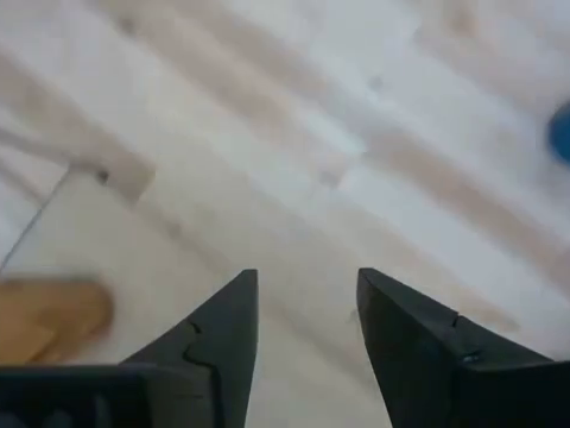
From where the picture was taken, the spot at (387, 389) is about 8.6 cm away.
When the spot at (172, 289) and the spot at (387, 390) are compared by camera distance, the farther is the spot at (172, 289).
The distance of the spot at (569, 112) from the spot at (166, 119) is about 36.3 cm.
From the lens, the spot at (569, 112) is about 33.7 cm away.
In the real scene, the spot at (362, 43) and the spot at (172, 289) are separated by 28.4 cm, point to point.
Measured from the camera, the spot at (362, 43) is 36.7 cm away.
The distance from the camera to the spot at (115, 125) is 37.9 cm.
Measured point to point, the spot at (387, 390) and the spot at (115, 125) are 37.3 cm apart.
